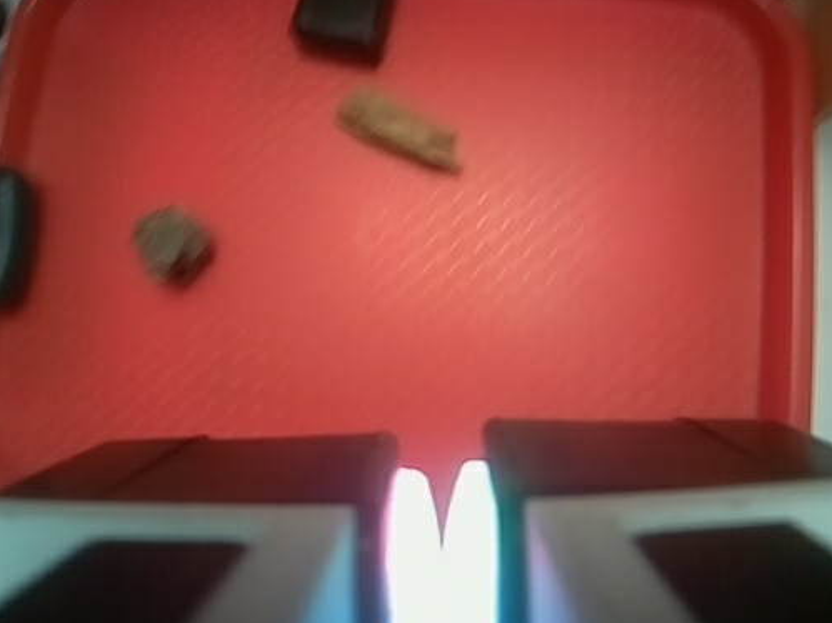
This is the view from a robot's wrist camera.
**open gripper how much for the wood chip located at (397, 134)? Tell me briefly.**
roughly 2.3 cm

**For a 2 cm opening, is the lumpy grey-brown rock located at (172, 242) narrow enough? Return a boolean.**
false

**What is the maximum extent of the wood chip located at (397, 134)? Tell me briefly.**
close to 6.6 cm

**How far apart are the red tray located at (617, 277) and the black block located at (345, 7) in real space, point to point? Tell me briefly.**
The distance is about 18.6 cm.

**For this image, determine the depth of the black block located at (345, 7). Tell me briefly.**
26.6 cm.

